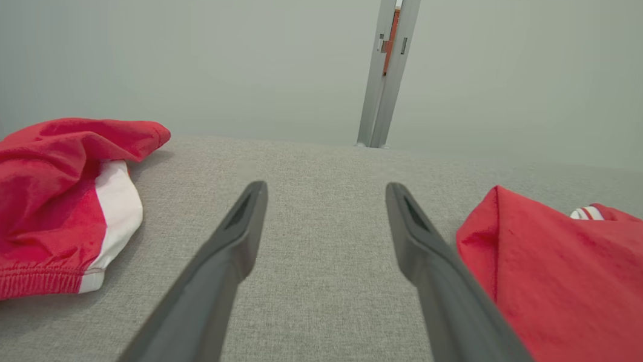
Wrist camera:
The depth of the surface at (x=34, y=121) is 69.2 centimeters.
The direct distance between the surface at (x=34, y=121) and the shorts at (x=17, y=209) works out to 72.9 centimeters.
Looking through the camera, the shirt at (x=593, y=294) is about 18.7 centimeters away.
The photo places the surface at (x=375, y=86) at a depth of 68.8 centimeters.
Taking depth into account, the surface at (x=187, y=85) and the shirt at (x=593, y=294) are 74.2 centimeters apart.
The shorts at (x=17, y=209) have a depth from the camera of 19.5 centimeters.
